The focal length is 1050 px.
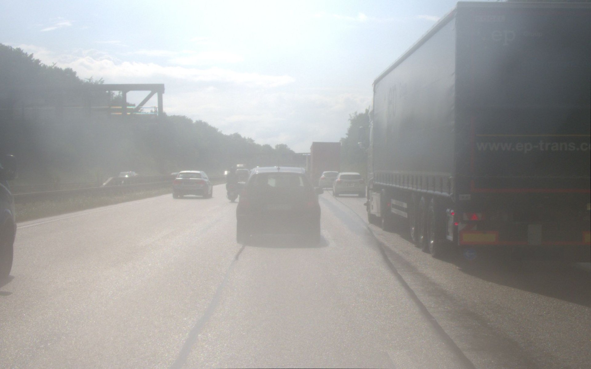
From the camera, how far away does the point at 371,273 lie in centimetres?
1530

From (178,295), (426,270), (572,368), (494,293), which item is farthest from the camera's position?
(426,270)

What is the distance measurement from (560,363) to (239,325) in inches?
125

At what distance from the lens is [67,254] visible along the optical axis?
60.0ft

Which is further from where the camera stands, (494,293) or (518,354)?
(494,293)

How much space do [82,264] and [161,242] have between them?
4.71 m

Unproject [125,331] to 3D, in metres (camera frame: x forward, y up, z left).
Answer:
(9.87, -1.40, 1.58)

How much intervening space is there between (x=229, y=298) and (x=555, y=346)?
4426 millimetres

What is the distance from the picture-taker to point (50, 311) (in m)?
11.2

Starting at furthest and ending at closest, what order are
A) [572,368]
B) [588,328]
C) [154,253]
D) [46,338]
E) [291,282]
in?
[154,253], [291,282], [588,328], [46,338], [572,368]

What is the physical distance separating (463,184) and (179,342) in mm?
7179

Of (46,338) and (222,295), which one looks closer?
(46,338)

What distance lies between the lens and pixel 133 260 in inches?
680

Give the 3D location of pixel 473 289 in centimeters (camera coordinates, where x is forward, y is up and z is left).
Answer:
(1334, -136, -227)

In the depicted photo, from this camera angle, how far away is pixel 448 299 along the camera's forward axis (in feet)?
41.2

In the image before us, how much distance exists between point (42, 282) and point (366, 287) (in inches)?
166

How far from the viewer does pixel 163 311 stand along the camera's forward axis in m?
11.1

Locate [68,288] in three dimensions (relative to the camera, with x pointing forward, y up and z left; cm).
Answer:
(1330, -136, 283)

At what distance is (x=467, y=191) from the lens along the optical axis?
15.2 metres

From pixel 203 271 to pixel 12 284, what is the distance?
3028 mm

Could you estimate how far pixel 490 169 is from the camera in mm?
14795

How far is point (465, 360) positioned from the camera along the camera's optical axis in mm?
8478

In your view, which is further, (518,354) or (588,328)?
(588,328)
